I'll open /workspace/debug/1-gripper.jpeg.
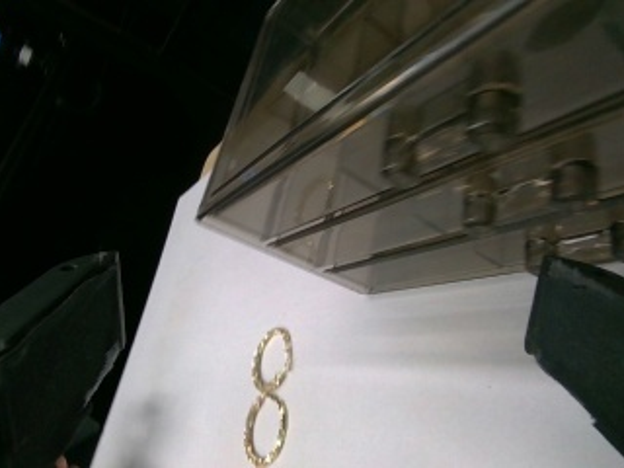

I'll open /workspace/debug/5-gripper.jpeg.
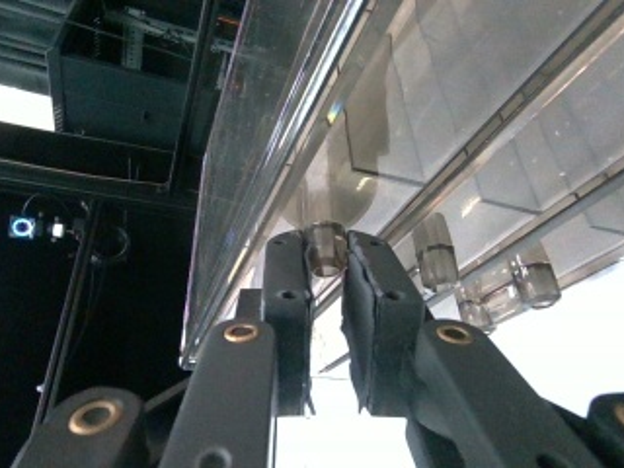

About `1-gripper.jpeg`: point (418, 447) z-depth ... 17.6 cm
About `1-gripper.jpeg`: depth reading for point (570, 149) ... 10.4 cm
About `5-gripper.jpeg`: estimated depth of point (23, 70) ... 209.0 cm
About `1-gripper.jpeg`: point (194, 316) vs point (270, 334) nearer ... point (270, 334)
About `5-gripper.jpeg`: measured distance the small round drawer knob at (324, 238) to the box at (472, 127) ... 3.6 cm
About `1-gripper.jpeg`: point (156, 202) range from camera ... 136.4 cm
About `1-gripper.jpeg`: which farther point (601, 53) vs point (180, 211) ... point (180, 211)
